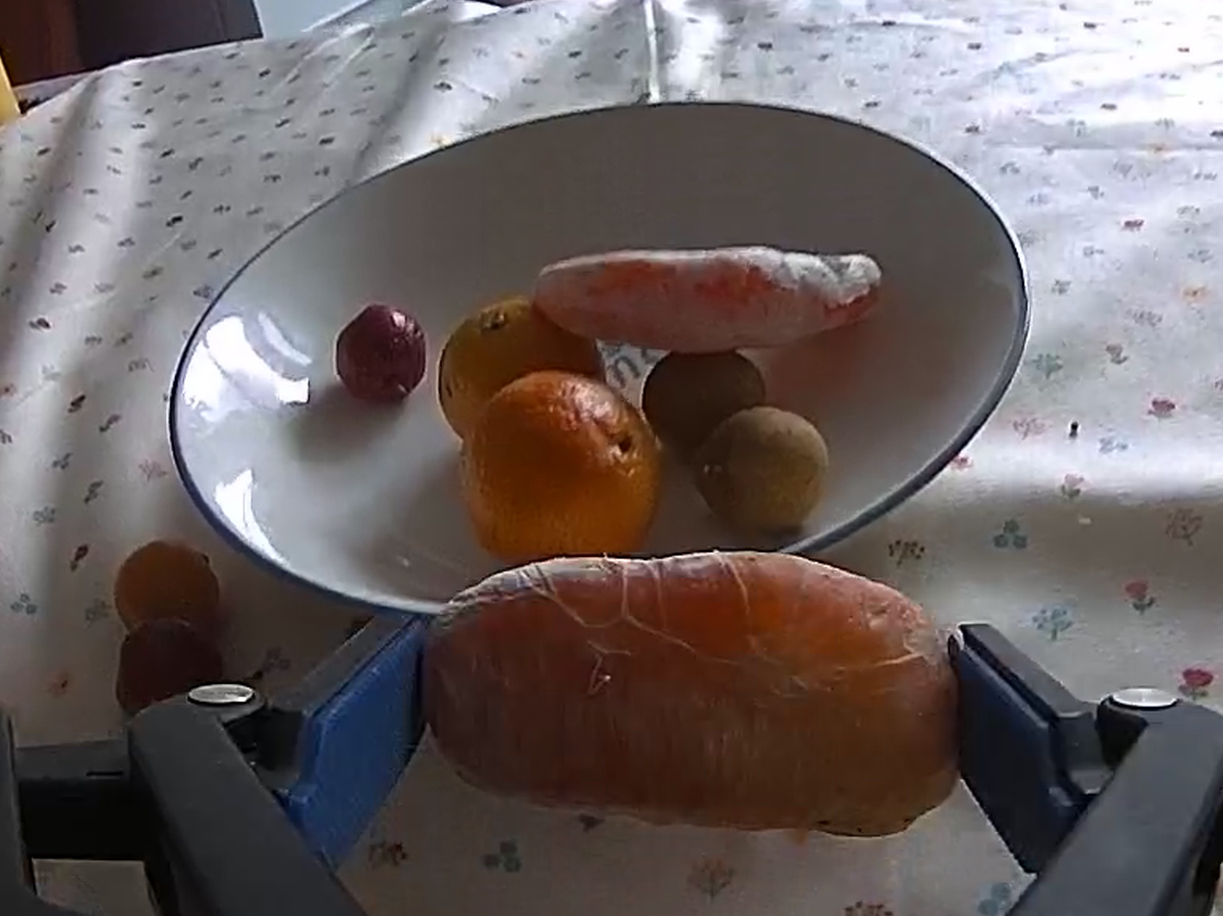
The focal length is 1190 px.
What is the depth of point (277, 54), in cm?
57.5
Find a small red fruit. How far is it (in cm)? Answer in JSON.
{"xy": [383, 353], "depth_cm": 29.7}
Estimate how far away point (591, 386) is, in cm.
23.9
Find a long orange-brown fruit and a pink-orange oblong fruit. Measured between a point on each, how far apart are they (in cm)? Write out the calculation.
Long orange-brown fruit: at (698, 686), depth ≈ 12.1 cm
Pink-orange oblong fruit: at (709, 297), depth ≈ 25.3 cm
Difference across the image ≈ 4.7 cm
Depth difference = 25.3 − 12.1 = 13.2 cm
Total distance = √(difference across the image² + depth difference²) = √(4.7² + 13.2²) = 14.0 cm
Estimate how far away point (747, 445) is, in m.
0.240
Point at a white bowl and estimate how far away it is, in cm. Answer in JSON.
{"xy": [277, 302], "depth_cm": 30.9}
